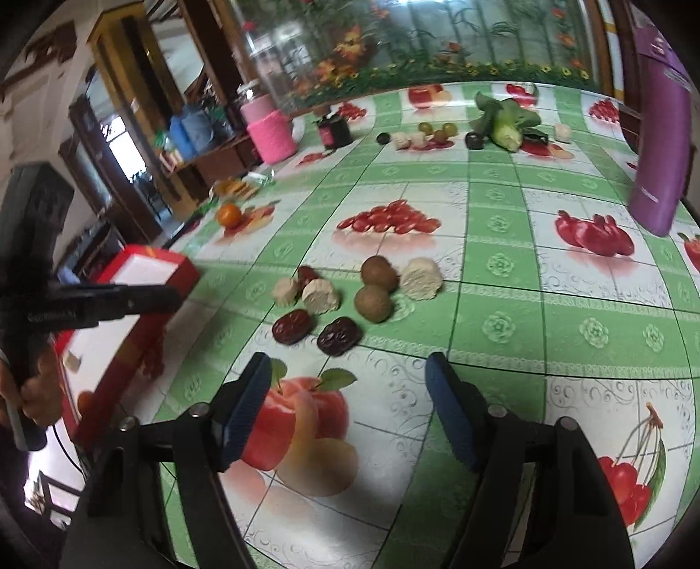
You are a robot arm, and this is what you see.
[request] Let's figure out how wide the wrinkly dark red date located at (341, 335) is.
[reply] 26 millimeters
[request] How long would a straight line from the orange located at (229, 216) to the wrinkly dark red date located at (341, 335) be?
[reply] 255 millimeters
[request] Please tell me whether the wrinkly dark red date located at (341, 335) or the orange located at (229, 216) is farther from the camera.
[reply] The orange
